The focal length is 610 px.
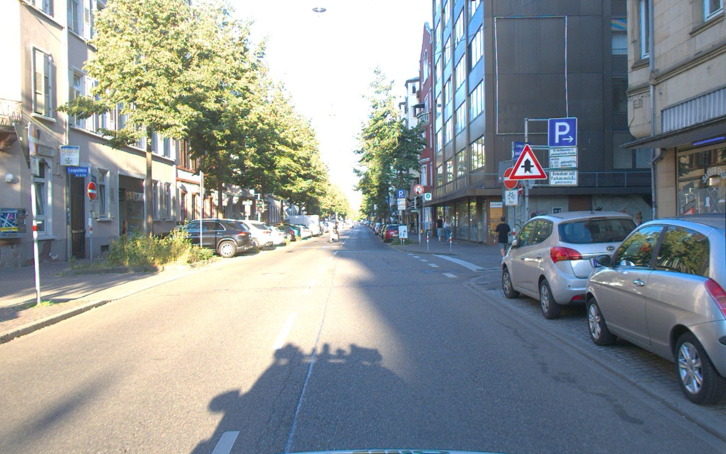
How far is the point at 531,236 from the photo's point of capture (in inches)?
434

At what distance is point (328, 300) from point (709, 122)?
24.9ft

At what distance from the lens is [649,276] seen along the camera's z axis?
6.14m

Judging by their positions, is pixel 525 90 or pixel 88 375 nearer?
pixel 88 375

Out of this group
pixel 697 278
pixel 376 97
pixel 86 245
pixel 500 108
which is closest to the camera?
pixel 697 278

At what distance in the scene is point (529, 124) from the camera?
34.9 meters

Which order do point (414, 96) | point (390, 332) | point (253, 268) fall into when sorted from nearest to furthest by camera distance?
point (390, 332), point (253, 268), point (414, 96)

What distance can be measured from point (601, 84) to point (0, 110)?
97.6 feet

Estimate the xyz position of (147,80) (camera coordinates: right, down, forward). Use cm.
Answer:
(-767, -471, 2110)

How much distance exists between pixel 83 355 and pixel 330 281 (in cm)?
879

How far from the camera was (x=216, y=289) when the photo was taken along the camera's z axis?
1420cm

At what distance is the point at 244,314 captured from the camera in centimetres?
1026

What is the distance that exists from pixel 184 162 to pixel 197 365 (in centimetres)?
3905

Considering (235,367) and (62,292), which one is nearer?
(235,367)

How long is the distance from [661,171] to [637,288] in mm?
9581

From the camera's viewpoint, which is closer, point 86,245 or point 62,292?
point 62,292

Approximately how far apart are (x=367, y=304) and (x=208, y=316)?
9.68 feet

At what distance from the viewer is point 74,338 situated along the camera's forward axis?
834 cm

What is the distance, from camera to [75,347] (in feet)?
25.2

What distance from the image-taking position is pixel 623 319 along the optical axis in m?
6.92

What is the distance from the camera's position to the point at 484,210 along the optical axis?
36428 mm

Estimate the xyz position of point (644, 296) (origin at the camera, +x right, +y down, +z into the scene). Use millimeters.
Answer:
(2776, 701, 6162)

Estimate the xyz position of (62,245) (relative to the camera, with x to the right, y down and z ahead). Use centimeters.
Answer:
(-1281, 90, 2554)
